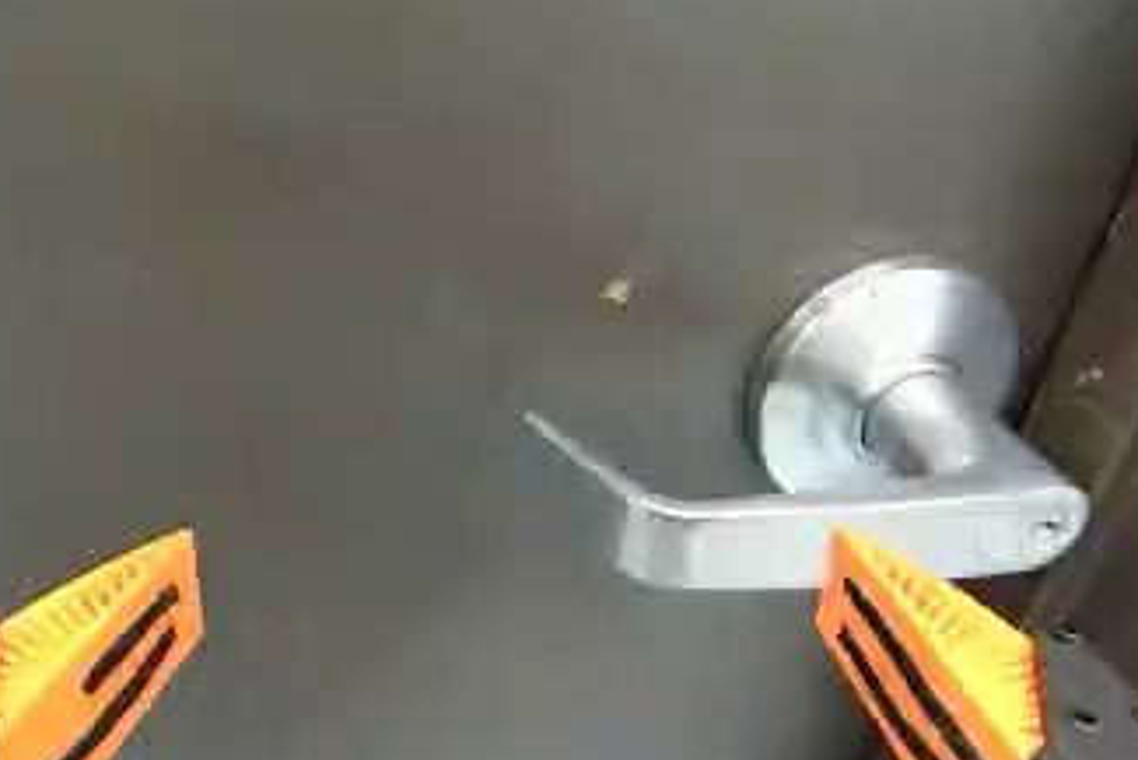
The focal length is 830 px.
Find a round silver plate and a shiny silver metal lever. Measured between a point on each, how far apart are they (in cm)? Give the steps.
Round silver plate: pixel (817, 365), depth ≈ 24.8 cm
Shiny silver metal lever: pixel (723, 548), depth ≈ 19.3 cm
Gap in the image plane ≈ 6.1 cm
Depth gap = 24.8 - 19.3 = 5.5 cm
Distance = √(gap in the image plane² + depth gap²) = √(6.1² + 5.5²) = 8.2 cm
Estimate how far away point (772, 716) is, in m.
0.34
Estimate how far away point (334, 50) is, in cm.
19.5
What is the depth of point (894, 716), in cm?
15.1
